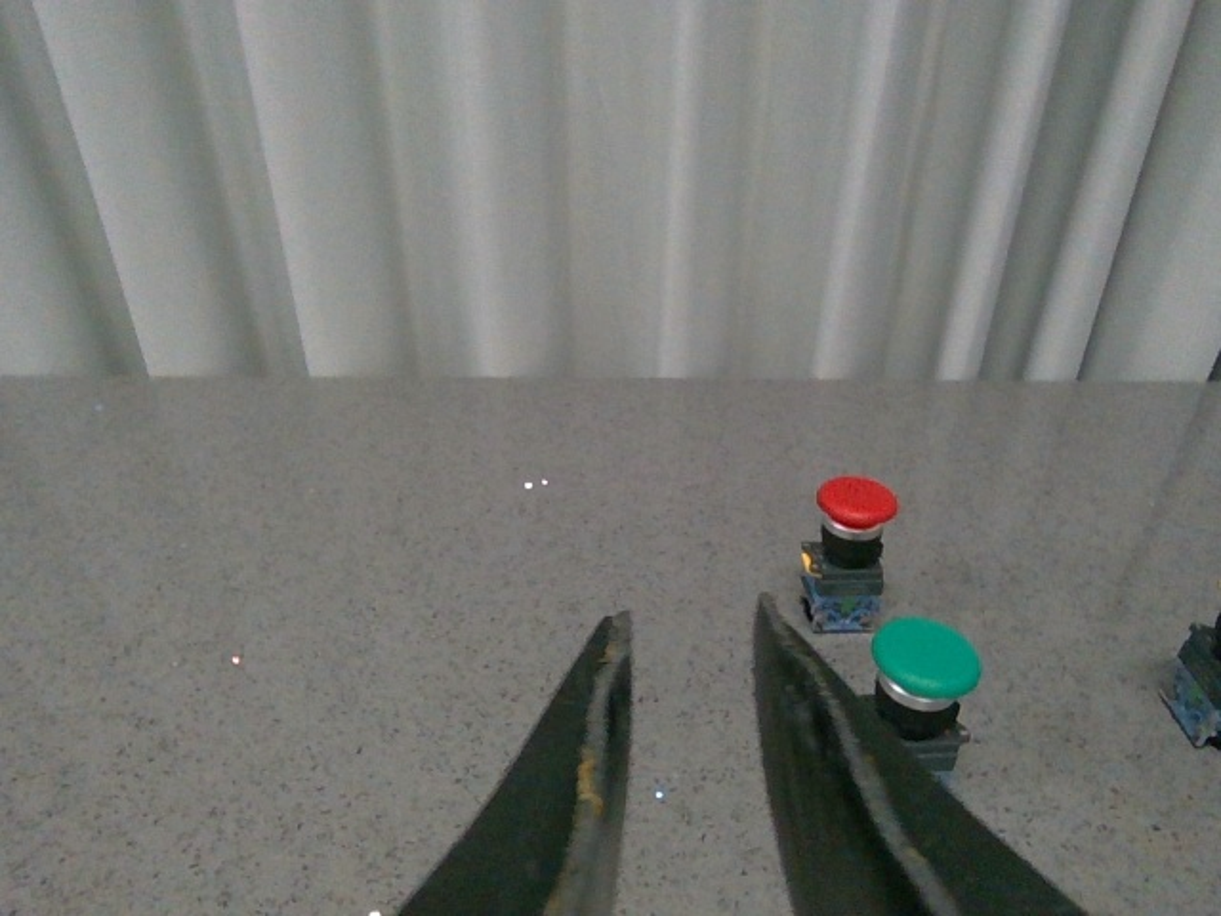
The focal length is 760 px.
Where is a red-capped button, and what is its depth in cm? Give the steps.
Pixel: (859, 504)
Endpoints: (819, 503), (897, 503)
Apparent span = 897 − 819 = 78 px
Physical span ≈ 3.8 cm
Depth = focal length × physical span / apparent span = 760 × 3.8 / 78 = 37.0 cm
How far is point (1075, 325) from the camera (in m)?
0.656
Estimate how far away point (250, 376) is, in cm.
73.3
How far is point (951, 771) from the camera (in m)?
0.292
